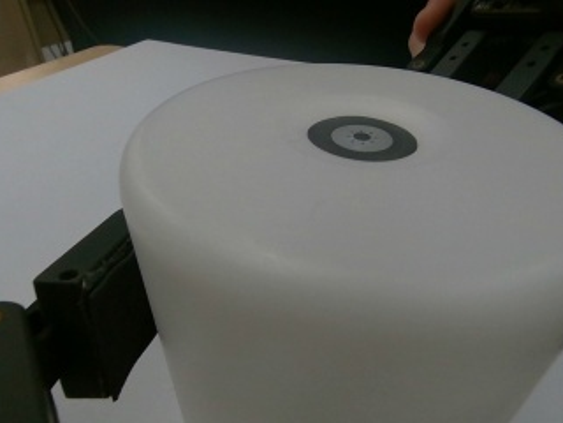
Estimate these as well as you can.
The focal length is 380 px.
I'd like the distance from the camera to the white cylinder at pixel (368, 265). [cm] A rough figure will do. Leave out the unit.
4
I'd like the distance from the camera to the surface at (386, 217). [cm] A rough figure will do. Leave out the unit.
5
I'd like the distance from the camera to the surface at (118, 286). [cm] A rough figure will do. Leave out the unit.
7
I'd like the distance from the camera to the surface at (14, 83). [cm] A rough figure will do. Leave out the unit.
45
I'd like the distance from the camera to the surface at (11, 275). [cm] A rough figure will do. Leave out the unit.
20
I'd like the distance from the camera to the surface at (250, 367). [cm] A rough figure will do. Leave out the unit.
5
